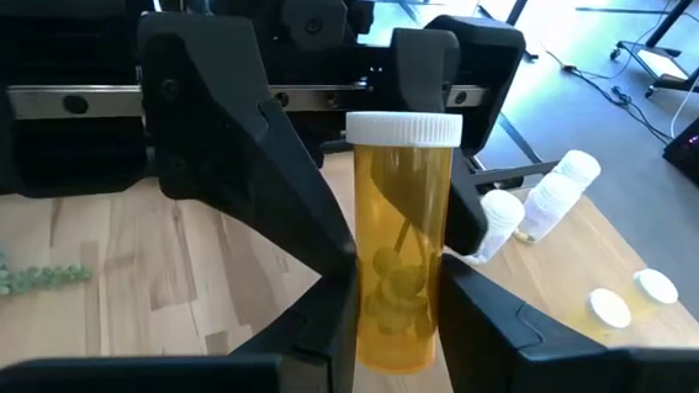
Let me know the depth of the spot at 475,362.
7.3 centimeters
which of the spot at 312,143 and the spot at 575,30 does the camera see from farther away
the spot at 575,30
Is the distance from the camera to the spot at 207,306 smaller than the distance from the camera to the spot at 454,332? Yes or no?
no
what depth is the spot at 686,259 at
183.9 centimeters
The spot at 689,168 — depth?
231.1 centimeters
